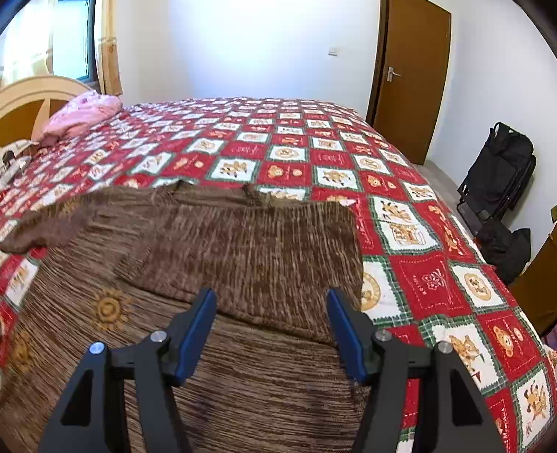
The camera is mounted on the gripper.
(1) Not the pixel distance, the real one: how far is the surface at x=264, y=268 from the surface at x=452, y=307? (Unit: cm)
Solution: approx. 20.1 cm
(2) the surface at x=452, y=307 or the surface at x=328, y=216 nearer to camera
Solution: the surface at x=452, y=307
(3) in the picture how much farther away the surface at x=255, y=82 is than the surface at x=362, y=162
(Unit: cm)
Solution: approx. 125.3 cm
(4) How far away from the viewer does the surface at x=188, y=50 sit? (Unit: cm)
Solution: approx. 144.2 cm
